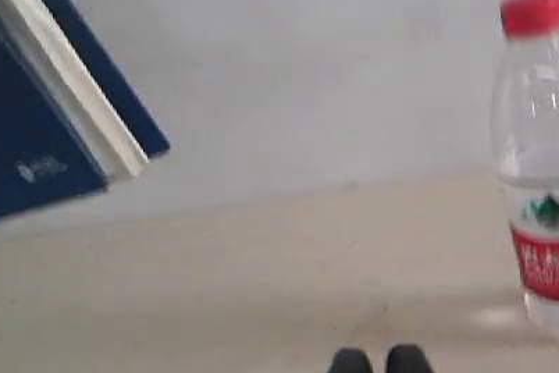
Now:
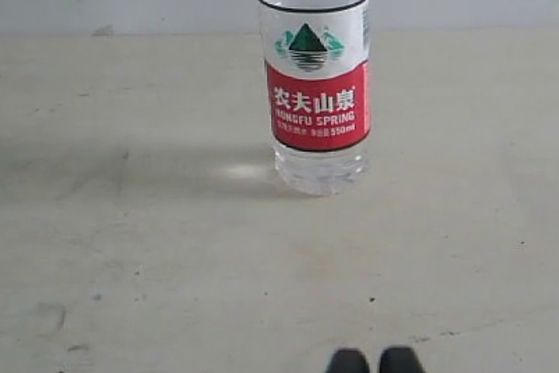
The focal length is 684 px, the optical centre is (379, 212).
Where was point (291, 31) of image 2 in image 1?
[535, 200]
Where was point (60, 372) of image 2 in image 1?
out of view
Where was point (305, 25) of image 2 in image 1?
[548, 194]
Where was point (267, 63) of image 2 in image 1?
[513, 229]
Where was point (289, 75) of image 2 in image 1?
[537, 237]
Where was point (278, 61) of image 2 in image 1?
[524, 227]
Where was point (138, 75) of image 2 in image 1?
[386, 222]
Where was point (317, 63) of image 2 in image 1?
out of view
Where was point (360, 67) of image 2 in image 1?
out of view
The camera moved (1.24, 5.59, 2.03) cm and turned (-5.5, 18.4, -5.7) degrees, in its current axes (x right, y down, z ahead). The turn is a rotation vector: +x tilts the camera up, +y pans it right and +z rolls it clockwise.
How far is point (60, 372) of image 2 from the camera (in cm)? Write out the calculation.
In image 1: out of view, so can't triangulate
Estimated depth ≈ 33.6 cm
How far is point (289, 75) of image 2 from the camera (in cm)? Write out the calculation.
In image 1: (537, 237)
Lens distortion: small
Without the rotation = (537, 237) rotated by (5.5, -18.4, 5.7) degrees = (315, 175)
Shift in y = 175 − 75 = 100 px
Pixels from centre = 175 − 212 = -37 px
Depth = (focal length × move down − pixels from centre × move ahead) / shift = (684 × 5.59 − (-37) × 2.03) / 100 = (3823.56 − (-75.11)) / 100 = 3898.67 / 100 = 39.0 cm
